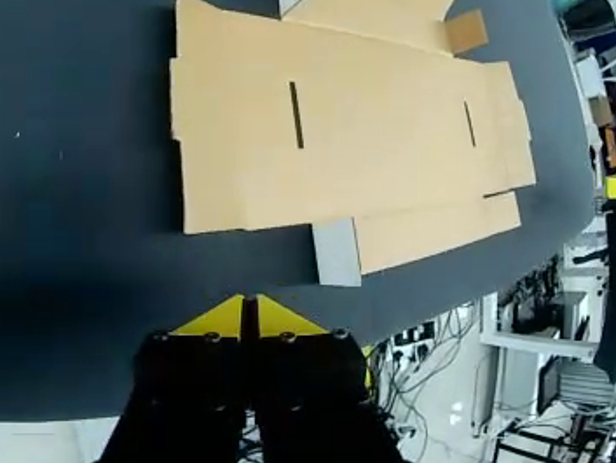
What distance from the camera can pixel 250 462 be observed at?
0.870m

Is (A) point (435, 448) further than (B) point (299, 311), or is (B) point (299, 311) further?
(A) point (435, 448)

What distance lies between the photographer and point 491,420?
162.0cm

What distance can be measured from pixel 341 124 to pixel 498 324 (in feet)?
5.579

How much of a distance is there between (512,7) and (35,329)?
65.1cm

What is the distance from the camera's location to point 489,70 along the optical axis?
335 millimetres

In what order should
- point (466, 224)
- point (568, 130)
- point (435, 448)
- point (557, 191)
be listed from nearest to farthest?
1. point (466, 224)
2. point (557, 191)
3. point (568, 130)
4. point (435, 448)

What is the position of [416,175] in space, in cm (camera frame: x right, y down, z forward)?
(8.4, -4.0, 27.4)

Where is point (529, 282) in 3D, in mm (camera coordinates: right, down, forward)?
(1172, 315, 1689)

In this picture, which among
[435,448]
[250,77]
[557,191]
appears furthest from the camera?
[435,448]

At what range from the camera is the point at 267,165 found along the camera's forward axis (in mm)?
211

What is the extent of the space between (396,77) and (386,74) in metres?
0.011

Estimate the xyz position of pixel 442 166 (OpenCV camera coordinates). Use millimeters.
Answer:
(114, -50, 292)

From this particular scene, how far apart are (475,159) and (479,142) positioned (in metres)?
0.021

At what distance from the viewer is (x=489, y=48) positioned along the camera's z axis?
0.359 meters

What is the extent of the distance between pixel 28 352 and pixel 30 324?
0.053ft

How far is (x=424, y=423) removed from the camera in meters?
1.436

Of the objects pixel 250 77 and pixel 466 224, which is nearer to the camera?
pixel 250 77

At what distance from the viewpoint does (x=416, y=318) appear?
27.9cm

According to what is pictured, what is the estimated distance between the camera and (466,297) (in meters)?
0.314

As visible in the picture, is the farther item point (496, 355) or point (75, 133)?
point (496, 355)

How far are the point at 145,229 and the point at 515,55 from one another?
485 mm

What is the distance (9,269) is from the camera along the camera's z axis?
0.460ft
